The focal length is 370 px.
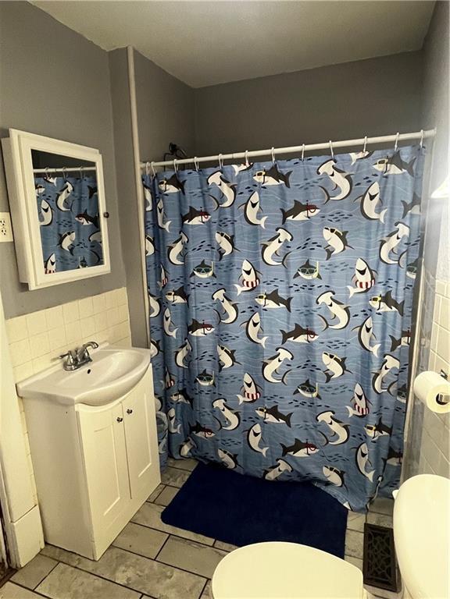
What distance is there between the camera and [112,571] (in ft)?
5.62

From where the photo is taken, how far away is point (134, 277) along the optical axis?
235cm

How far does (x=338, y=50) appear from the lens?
221cm

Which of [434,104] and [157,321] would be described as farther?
[157,321]

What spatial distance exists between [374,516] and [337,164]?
1.87 m

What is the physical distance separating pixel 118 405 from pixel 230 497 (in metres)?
0.91

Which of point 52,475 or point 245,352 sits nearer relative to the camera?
point 52,475

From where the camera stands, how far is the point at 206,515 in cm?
203

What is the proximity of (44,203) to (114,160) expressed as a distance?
2.10 ft

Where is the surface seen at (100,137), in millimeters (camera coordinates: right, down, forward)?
(-718, -934, 2129)

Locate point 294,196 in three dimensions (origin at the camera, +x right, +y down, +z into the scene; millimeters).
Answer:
(367, -543, 1939)

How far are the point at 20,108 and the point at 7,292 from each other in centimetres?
83

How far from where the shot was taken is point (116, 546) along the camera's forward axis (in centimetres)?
185

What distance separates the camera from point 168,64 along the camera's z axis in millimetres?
2348

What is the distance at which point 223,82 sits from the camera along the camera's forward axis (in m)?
2.68

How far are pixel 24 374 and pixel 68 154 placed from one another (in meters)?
1.10

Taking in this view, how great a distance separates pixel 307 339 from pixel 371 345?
1.09ft

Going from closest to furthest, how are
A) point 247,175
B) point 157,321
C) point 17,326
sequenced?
point 17,326 < point 247,175 < point 157,321

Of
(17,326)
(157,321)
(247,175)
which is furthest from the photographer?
(157,321)

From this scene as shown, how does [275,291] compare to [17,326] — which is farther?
[275,291]

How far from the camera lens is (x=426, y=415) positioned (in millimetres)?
1622

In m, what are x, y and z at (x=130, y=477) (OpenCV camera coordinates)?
(-0.51, 0.96, 1.99)

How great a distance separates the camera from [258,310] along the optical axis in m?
2.12
